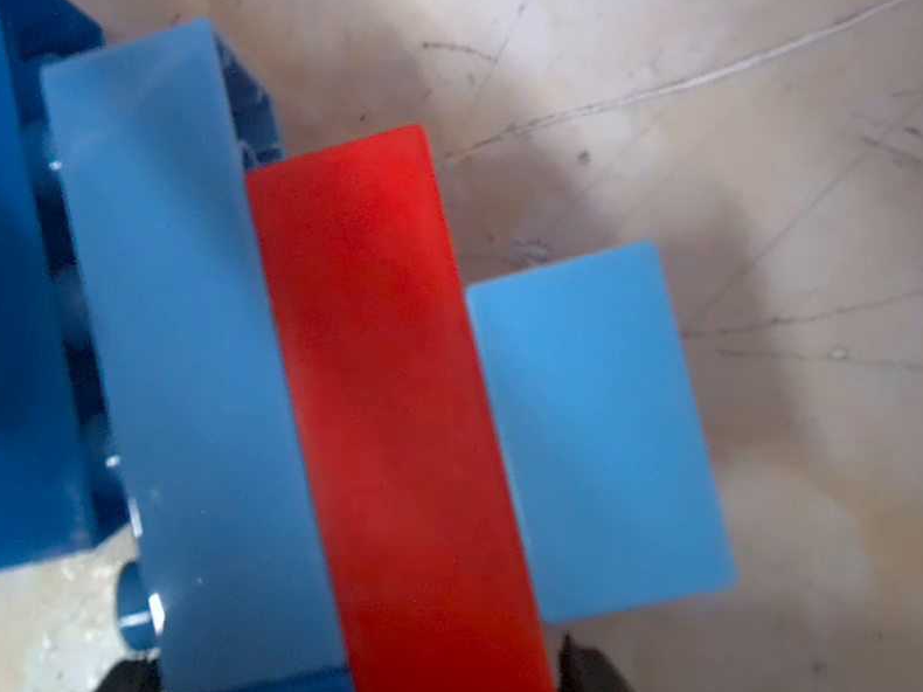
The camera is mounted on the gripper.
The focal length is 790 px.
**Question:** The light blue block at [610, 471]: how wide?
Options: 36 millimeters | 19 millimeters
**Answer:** 19 millimeters

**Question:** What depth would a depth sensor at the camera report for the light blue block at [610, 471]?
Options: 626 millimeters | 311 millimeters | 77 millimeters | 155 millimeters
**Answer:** 77 millimeters

